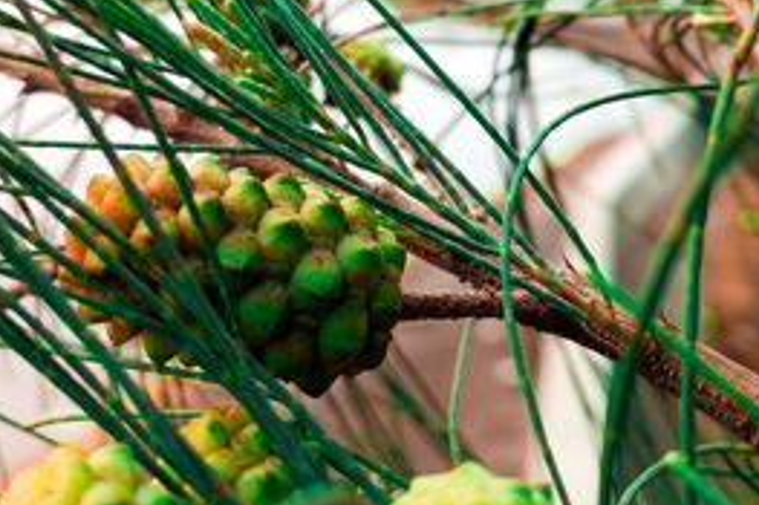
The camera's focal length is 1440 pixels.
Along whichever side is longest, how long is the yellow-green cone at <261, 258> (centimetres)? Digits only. 2
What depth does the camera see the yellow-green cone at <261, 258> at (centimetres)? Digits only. 8
